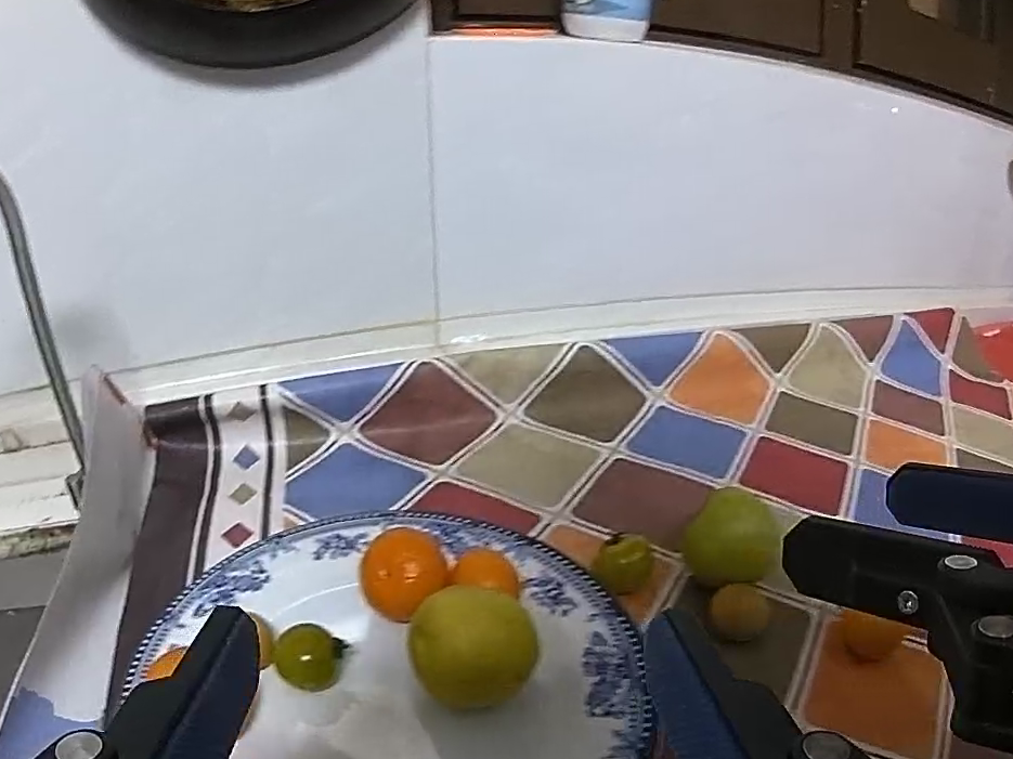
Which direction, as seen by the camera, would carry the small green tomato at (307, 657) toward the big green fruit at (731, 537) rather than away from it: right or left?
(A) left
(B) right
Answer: (B) right
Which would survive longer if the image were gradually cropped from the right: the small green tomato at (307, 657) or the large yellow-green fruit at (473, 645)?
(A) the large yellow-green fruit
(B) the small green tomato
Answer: (B) the small green tomato
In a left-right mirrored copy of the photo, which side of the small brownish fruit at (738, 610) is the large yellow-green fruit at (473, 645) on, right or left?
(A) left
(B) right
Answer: (B) right
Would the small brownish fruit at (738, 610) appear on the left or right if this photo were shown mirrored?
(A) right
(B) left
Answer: (B) left
